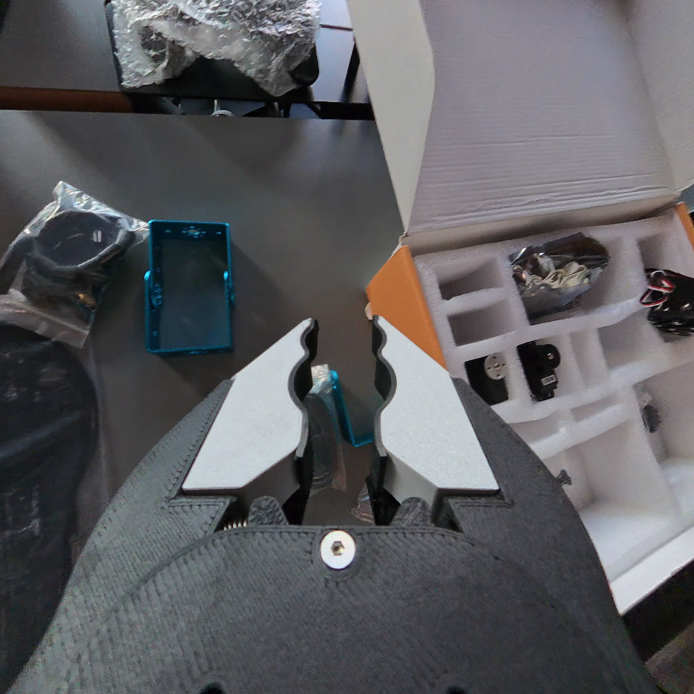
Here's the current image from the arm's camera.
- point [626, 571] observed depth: 223 millimeters
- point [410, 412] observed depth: 82 millimeters
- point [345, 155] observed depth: 299 millimeters
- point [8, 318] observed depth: 199 millimeters
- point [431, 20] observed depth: 225 millimeters
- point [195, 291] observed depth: 240 millimeters
